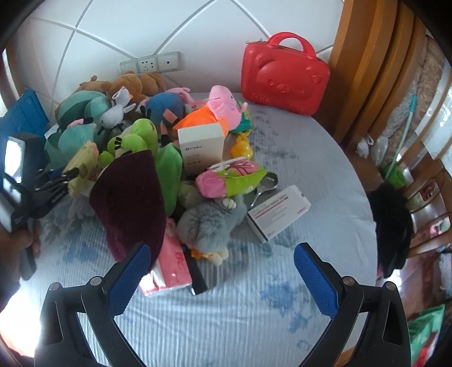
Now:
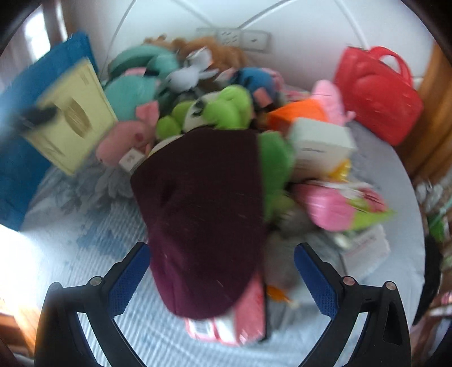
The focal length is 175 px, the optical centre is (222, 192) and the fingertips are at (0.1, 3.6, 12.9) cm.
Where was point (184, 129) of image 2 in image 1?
[115, 157]
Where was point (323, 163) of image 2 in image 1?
[209, 153]
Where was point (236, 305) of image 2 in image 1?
[159, 259]
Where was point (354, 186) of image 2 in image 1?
[229, 162]
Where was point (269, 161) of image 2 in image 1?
[168, 164]
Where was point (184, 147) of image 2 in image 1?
[111, 171]
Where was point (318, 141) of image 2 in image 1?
[192, 141]
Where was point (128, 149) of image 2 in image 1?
[84, 181]
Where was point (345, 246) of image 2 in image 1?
[233, 207]
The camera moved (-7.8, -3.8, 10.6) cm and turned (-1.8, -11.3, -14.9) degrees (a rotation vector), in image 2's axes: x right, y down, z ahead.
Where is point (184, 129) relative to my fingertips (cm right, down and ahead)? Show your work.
Same point in image 1: (115, 157)
Lens distortion: too large to triangulate
Estimated depth ≈ 24.9 cm
Right of the camera ≈ -5.7 cm
Down from the camera ≈ -9.6 cm
From the fingertips = (right, down, depth) - fingertips = (-5.7, -9.6, 24.9) - (0.1, 3.6, 12.9) = (-5.8, -13.2, 12.0) cm
Between the fingers? no
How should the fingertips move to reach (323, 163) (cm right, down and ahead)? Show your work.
Same point in image 1: (209, 153)
Lens distortion: too large to triangulate
Estimated depth ≈ 19.9 cm
Right of the camera ≈ 13.2 cm
Down from the camera ≈ -3.8 cm
From the fingertips = (right, down, depth) - fingertips = (13.2, -3.8, 19.9) - (0.1, 3.6, 12.9) = (13.1, -7.4, 7.0) cm
Between the fingers? no
